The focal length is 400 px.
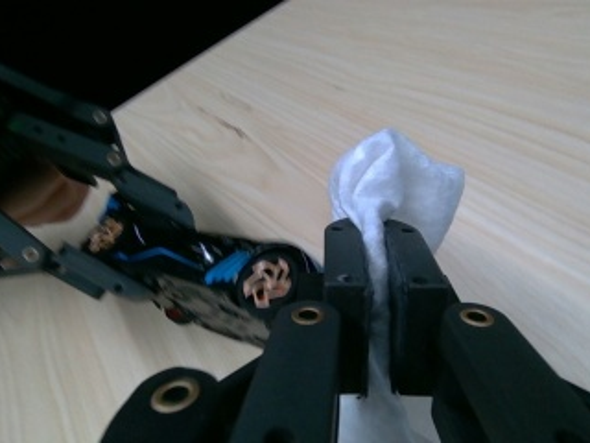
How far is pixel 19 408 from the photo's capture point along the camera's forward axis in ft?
0.73

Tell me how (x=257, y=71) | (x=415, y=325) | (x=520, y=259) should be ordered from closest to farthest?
1. (x=415, y=325)
2. (x=520, y=259)
3. (x=257, y=71)

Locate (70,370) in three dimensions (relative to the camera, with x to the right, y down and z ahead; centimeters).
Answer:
(-12.1, 8.0, 22.6)

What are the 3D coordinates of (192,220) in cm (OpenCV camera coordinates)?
(-4.5, 0.0, 18.4)

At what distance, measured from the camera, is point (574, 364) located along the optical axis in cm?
13.7

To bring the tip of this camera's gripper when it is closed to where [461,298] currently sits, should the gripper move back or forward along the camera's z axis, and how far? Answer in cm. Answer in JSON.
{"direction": "forward", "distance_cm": 5.8}

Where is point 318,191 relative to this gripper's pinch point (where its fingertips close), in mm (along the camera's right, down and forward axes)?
(-3, -25, 137)

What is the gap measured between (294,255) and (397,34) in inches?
11.42

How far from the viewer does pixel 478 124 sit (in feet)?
0.77

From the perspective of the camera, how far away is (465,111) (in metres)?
0.25

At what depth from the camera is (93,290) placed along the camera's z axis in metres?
0.17

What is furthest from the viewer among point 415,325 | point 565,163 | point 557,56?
point 557,56

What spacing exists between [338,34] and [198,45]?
26.6 cm

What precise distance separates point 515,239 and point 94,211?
29.9cm

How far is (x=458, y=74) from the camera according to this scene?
0.28 m

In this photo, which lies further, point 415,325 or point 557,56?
point 557,56

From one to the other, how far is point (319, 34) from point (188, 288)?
33.3cm

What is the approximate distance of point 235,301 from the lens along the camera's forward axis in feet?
0.45

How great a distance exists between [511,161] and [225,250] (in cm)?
16.0

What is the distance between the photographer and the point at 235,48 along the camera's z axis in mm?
456

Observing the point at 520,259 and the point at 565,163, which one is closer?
the point at 520,259

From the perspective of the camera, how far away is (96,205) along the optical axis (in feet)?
1.09

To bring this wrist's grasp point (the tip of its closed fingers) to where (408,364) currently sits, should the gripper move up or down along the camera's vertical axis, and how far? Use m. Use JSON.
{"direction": "down", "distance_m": 0.020}

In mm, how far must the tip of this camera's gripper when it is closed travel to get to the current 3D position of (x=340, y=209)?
12

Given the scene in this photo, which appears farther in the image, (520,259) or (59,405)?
(59,405)

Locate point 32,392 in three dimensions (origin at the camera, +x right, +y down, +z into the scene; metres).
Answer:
(-0.140, 0.092, 0.226)

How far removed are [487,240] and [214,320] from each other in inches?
5.13
